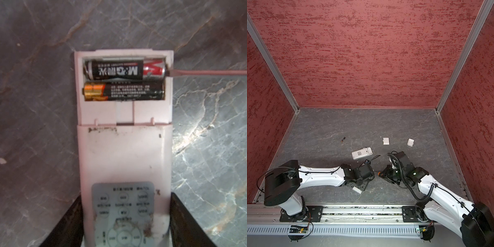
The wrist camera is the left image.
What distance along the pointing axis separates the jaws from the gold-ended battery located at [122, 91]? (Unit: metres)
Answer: 0.012 m
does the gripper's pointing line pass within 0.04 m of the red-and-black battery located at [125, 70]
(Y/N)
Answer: N
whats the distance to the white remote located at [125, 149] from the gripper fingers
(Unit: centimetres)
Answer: 4.2 cm
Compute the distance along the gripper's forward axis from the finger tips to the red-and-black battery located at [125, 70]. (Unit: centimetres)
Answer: 1.5 cm
